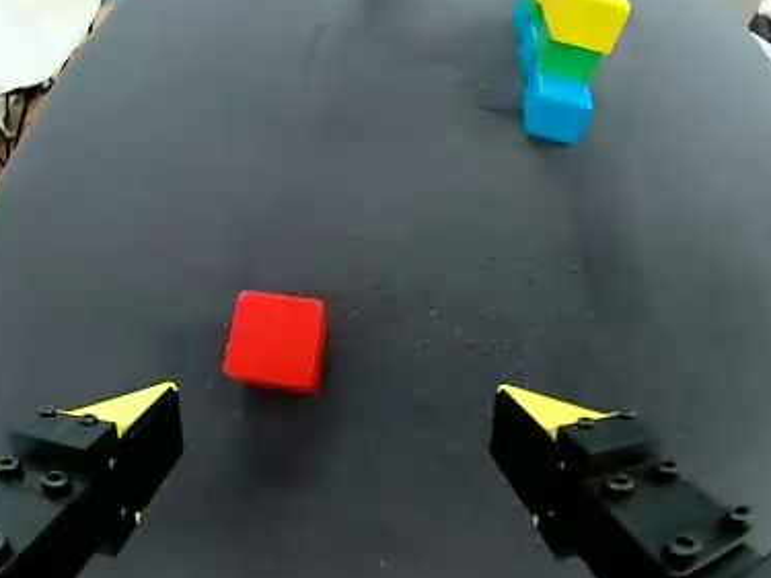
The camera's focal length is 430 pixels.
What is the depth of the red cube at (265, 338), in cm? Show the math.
Physical size ≈ 3.3 cm
Endpoints: (230, 333), (324, 348)
Apparent size = √((324 - 230)² + (348 - 333)²) = 95 px
Distance = focal length · physical size / apparent size = 430 · 3.3 / 95 = 14.9 cm
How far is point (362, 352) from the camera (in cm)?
16.9
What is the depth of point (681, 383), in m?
0.150
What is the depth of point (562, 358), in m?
0.162
